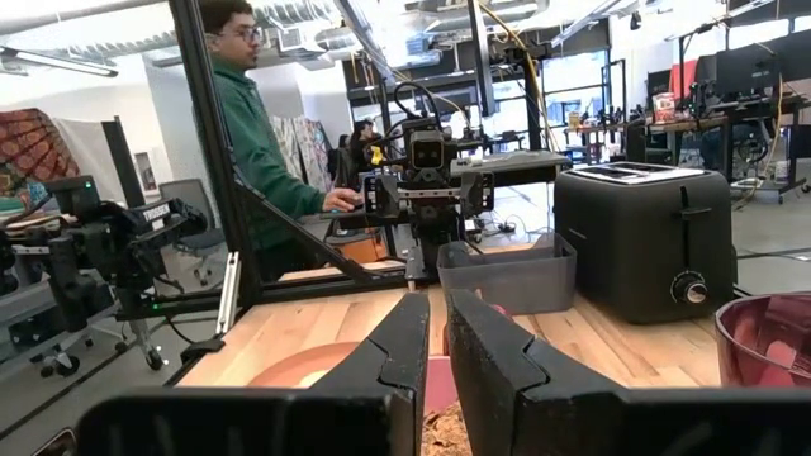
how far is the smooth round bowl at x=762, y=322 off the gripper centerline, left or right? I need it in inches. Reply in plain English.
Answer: For the smooth round bowl at x=762, y=322: 10.9 inches right.
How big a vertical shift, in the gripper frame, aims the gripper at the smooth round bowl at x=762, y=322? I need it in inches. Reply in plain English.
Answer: That's 5.0 inches down, gripper frame.
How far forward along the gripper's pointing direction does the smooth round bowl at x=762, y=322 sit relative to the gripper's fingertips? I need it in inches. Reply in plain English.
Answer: Close to 7.2 inches.
